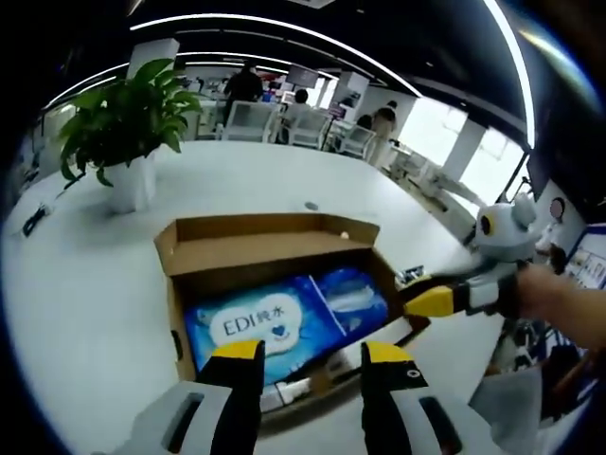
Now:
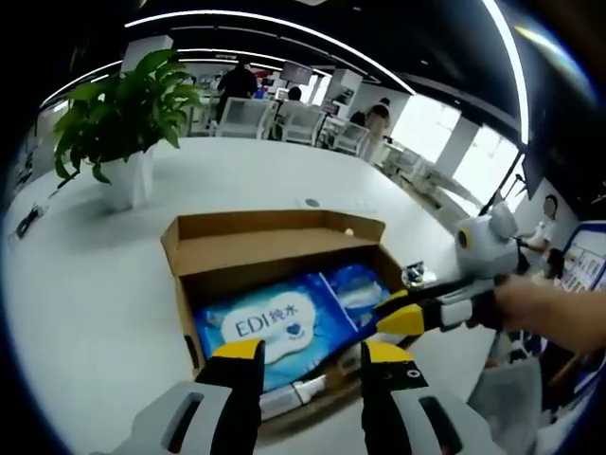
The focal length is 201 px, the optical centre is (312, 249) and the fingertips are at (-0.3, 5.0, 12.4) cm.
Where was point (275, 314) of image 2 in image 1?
[262, 315]
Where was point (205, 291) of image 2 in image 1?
[197, 291]
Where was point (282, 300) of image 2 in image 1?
[271, 301]
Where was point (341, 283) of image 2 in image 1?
[330, 287]
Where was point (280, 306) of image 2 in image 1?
[268, 307]
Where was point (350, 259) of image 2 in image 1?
[342, 262]
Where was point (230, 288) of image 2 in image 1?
[221, 289]
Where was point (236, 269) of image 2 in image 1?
[227, 270]
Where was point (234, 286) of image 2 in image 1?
[225, 287]
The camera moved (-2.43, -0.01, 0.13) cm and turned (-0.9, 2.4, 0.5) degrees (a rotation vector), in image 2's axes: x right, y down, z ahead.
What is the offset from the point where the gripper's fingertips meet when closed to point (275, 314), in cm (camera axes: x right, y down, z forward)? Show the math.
Match in image 1: (262, 315)
Lens distortion: too large to triangulate
Depth by eye ~ 21.8 cm
Right of the camera ~ -4.2 cm
Down from the camera ~ 7.5 cm
From the fingertips = (right, down, depth) - fingertips = (-4.2, 7.5, 21.8) - (-0.3, 5.0, 12.4) = (-3.9, 2.5, 9.4) cm
Between the fingers? no
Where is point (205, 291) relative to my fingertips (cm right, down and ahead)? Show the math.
Match in image 1: (197, 291)
Lens distortion: too large to triangulate
Depth by eye ~ 19.0 cm
Right of the camera ~ -11.5 cm
Down from the camera ~ 4.5 cm
From the fingertips = (right, down, depth) - fingertips = (-11.5, 4.5, 19.0) - (-0.3, 5.0, 12.4) = (-11.2, -0.5, 6.6) cm
Between the fingers? no
